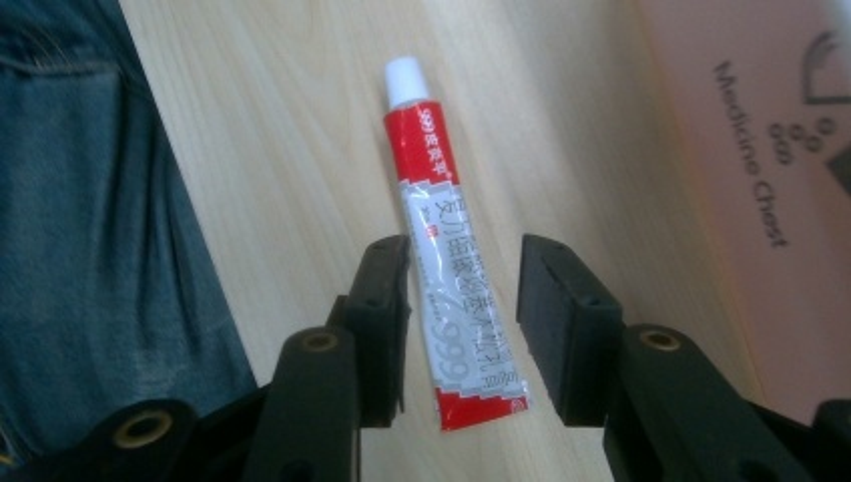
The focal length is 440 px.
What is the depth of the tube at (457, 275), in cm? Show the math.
True size ≈ 13.0 cm
Edges: (414, 59), (487, 421)
Size in pixels = sqrt((487 - 414)^2 + (421 - 59)^2) = 369 px
Depth = focal length * true size / size in pixels = 440 * 13.0 / 369 = 15.5 cm
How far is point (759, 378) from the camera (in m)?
0.147
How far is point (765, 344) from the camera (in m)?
0.138
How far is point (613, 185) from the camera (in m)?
0.160
